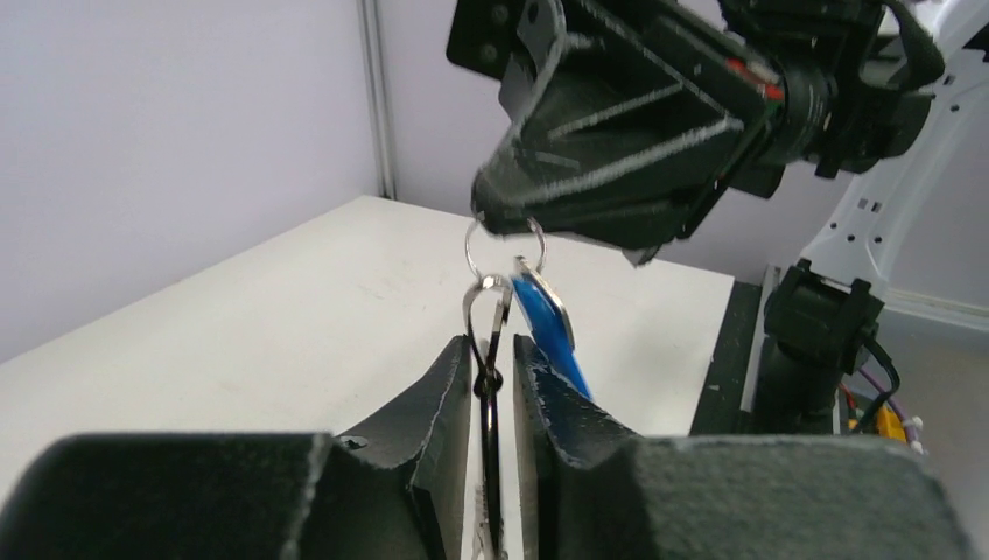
Q: does the black strip at <715, 417> fall within 0.19 m of gripper tips
(yes/no)
A: No
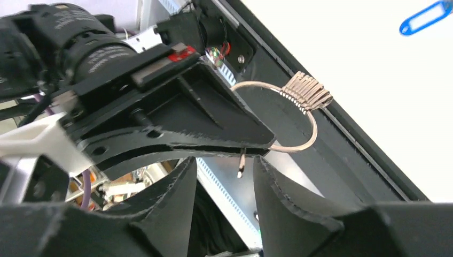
Q: does the blue-tagged key fall within 0.14 m of gripper tips
(yes/no)
A: No
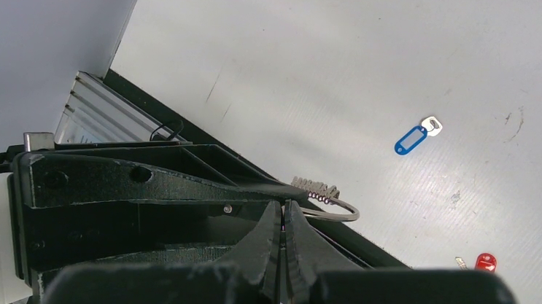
Q: does the red key fall within 0.2 m of gripper tips
(yes/no)
A: No
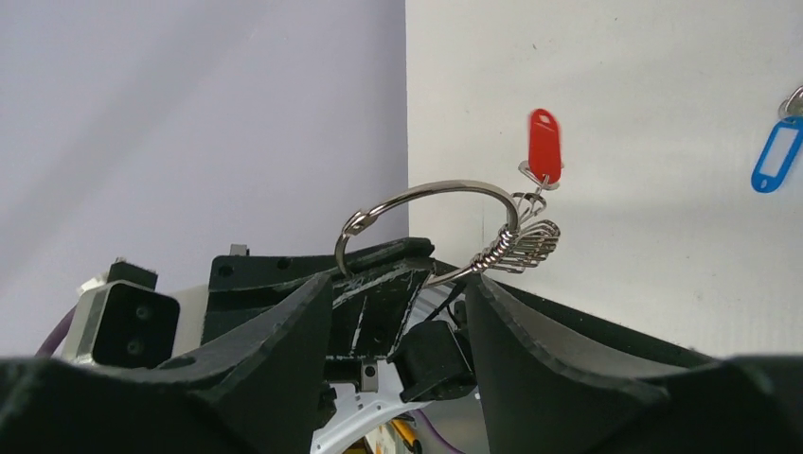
Q: does the blue-tagged key at <784, 142> fall within 0.13 m of gripper tips
(yes/no)
A: No
